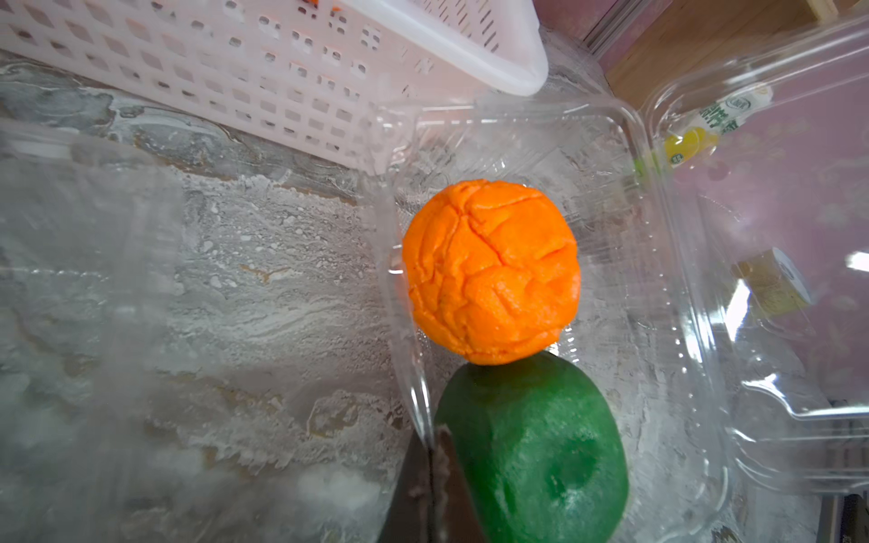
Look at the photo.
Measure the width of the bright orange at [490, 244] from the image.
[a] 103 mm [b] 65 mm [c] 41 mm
b
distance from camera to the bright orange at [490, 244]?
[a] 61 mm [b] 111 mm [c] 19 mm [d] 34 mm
b
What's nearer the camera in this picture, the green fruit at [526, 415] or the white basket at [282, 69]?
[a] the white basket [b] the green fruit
b
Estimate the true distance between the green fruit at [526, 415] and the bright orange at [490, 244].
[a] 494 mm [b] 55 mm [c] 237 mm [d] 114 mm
b
